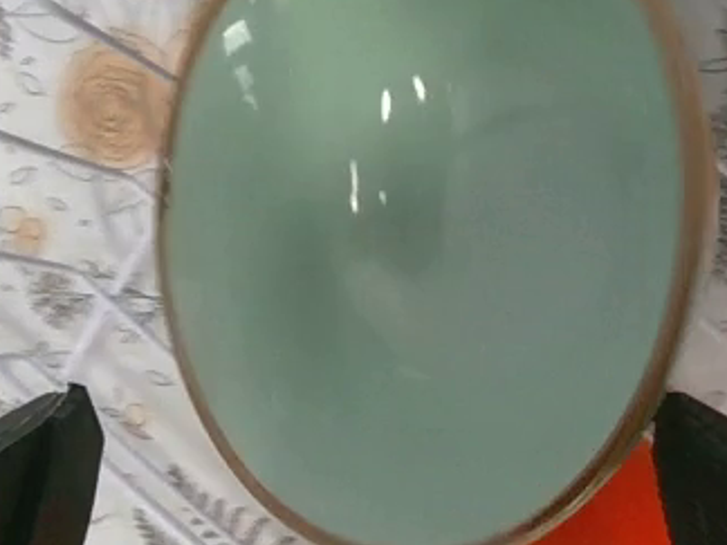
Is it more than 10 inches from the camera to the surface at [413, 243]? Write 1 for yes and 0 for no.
0
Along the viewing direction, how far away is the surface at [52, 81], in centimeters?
Around 29 centimeters.
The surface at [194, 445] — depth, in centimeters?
29 centimeters or so.
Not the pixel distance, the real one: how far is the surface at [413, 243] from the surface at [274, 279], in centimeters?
About 3 centimeters apart.
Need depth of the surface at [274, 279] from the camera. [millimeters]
Its depth is about 177 millimeters.
